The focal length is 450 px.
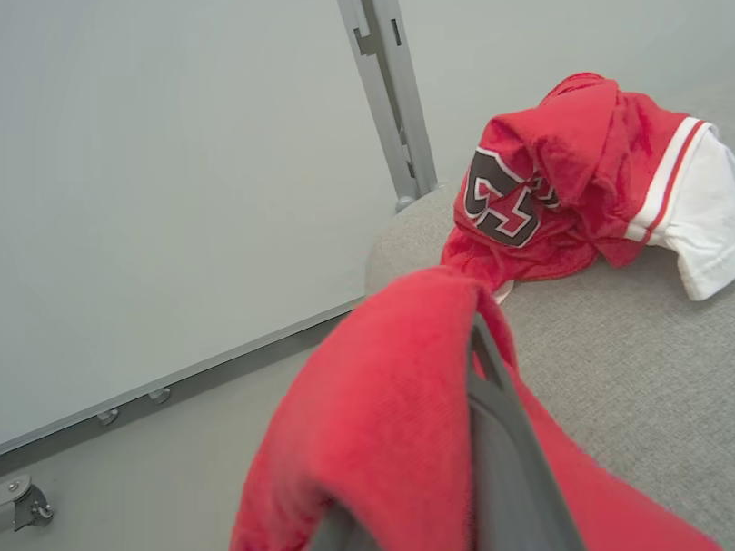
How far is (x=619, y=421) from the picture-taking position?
184 millimetres

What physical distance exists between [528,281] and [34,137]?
2.056 feet

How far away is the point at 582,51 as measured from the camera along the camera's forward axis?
2.192 feet

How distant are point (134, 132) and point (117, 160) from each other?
0.044m

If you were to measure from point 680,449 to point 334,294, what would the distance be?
647 mm

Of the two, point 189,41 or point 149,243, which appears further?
point 149,243

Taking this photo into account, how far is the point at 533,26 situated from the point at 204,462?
2.684 ft

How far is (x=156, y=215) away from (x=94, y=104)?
0.505ft

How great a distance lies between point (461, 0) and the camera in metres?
0.609

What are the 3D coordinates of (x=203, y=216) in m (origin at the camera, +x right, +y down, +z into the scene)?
(-0.233, -0.086, 0.682)

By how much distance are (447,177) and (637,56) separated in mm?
382

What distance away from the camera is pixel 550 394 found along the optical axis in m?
0.213

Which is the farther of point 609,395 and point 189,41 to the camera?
point 189,41

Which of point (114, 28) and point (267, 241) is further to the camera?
point (267, 241)

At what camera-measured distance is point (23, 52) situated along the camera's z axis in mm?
554

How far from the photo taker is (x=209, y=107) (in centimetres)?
61.9

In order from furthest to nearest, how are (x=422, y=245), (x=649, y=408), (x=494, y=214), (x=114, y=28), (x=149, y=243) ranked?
(x=149, y=243), (x=114, y=28), (x=422, y=245), (x=494, y=214), (x=649, y=408)

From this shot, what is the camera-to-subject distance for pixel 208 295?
739 millimetres

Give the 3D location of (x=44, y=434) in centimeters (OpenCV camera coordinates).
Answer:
(-53.8, 26.7, 79.9)

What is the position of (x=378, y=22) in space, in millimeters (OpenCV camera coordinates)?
(16, -346, 610)

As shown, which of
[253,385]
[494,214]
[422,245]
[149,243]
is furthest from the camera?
[253,385]

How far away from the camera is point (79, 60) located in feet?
1.866

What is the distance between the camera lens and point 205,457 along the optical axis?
2.289 ft
